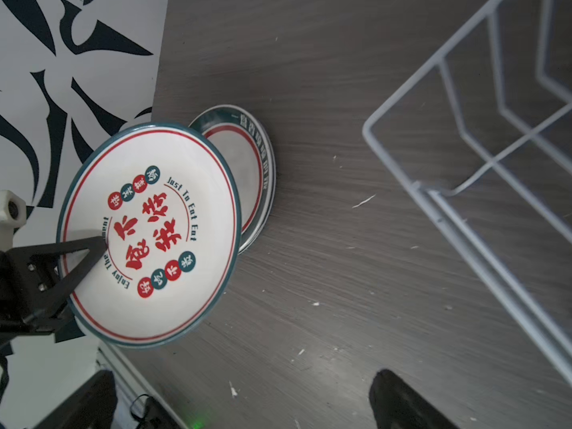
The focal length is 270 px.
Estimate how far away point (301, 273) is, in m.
0.321
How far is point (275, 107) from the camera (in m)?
0.352
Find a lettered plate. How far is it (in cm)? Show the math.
Location: (151, 195)
Edges: (129, 129), (173, 338)
Apparent size = √((173 - 129)² + (338 - 129)²) = 214 px
Real size ≈ 19.6 cm
Depth = focal length · real size / apparent size = 270 · 19.6 / 214 = 24.7 cm
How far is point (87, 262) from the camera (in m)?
0.264
